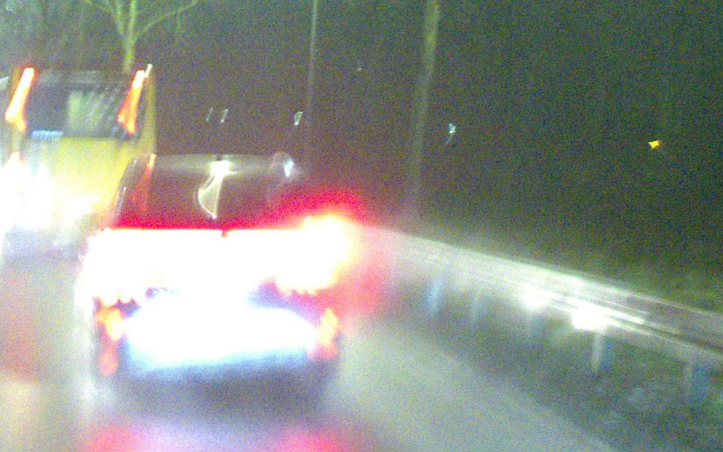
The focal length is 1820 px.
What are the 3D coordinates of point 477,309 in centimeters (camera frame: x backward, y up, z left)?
(-1891, -86, -120)

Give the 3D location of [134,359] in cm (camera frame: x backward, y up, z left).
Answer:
(-1133, -83, 142)

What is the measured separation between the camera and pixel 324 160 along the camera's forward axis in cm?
1151

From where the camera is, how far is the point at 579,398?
11866 millimetres

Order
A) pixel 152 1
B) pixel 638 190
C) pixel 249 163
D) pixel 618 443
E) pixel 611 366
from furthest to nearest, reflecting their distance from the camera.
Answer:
pixel 152 1 → pixel 638 190 → pixel 611 366 → pixel 249 163 → pixel 618 443

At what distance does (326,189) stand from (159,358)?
1.49 m

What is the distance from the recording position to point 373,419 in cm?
1108

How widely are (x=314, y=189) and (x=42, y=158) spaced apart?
62.7ft

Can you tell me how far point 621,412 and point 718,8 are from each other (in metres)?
38.6

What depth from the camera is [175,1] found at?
152 feet

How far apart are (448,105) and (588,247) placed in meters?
9.44

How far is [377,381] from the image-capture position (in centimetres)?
1154

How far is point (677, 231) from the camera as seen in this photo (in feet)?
119

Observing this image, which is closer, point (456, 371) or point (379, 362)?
point (379, 362)

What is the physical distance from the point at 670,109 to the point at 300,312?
37.7 m

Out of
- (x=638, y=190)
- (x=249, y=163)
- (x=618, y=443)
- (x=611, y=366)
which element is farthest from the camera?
(x=638, y=190)

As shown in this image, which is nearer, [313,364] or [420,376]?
[313,364]

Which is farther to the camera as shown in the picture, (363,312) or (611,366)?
(611,366)

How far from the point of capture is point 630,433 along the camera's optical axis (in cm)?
1026

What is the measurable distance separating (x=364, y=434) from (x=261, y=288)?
115 centimetres

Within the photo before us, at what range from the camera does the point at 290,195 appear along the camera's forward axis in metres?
11.5

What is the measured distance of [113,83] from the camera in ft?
99.7

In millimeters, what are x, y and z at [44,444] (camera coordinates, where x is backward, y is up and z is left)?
(-10060, -1207, 1761)
